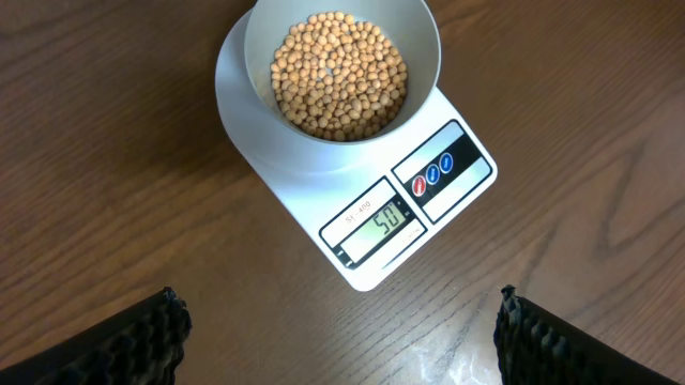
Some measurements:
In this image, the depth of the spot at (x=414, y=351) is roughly 27.6 cm.
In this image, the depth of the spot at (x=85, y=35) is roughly 28.2 cm.
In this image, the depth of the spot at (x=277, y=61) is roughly 23.8 cm.
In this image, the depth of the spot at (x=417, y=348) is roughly 27.6 cm.
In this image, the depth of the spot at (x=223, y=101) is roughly 24.5 cm.
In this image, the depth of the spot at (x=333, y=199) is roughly 25.9 cm.
